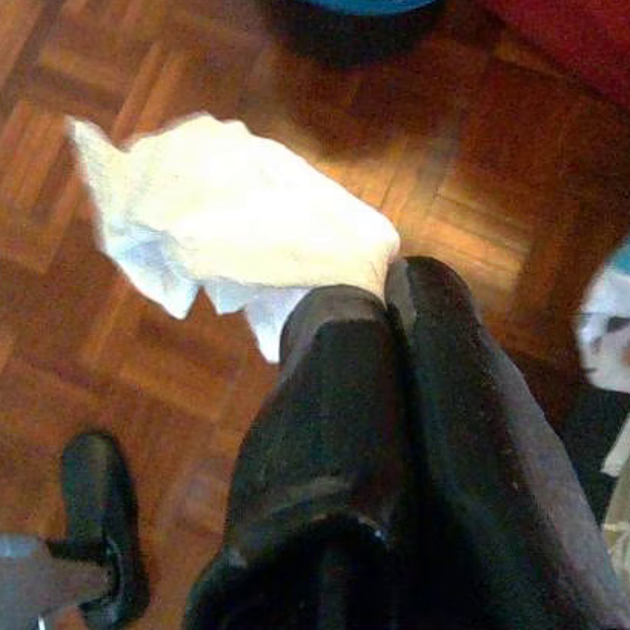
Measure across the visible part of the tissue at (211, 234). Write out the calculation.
Actual size ~ 4.2 cm
Endpoints: (169, 314), (264, 138)
Size in pixels = sqrt((264 - 169)**2 + (314 - 138)**2) = 200 px
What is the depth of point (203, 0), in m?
0.730
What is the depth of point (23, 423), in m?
0.689
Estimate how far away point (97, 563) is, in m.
0.609
